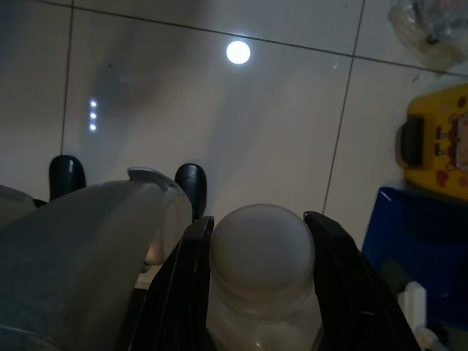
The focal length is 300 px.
What's the depth of the white cap at pixel column 261, row 249 in this frame? Give it in cm. -> Around 9 cm.
Width across the white cap at pixel column 261, row 249, please. Give it in cm. -> I'd say 3 cm.
I need the actual distance from the yellow toy at pixel column 439, row 139 to the white cap at pixel column 261, row 249, not the on-screen one. Give it in cm. -> About 56 cm apart.
From this vantage point, how far off is the yellow toy at pixel column 439, row 139? Give it in cm. -> Estimated at 52 cm.
